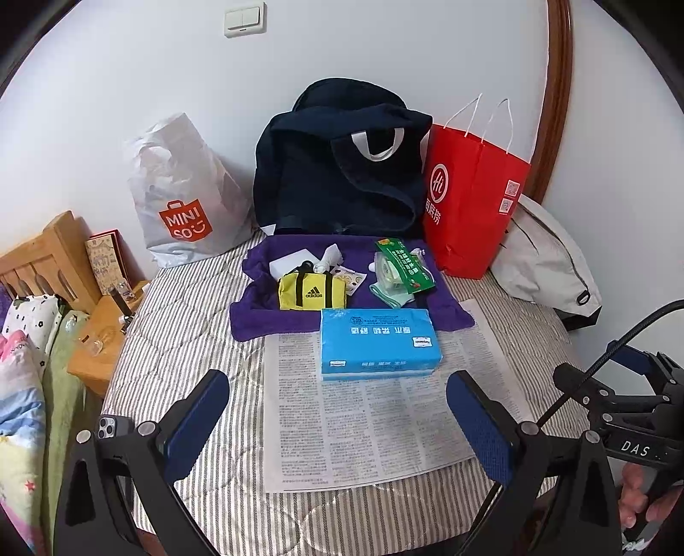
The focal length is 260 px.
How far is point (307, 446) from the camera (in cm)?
27.4
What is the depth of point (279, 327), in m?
0.389
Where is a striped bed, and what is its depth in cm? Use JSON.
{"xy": [180, 325], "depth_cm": 39.3}
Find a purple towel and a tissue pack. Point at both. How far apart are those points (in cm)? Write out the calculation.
Purple towel: at (257, 312), depth ≈ 37.2 cm
Tissue pack: at (378, 342), depth ≈ 32.1 cm
Gap in the image plane ≈ 17.3 cm
Depth gap = 37.2 - 32.1 = 5.1 cm
Total distance = √(gap in the image plane² + depth gap²) = √(17.3² + 5.1²) = 18.0 cm
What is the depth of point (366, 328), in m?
0.334
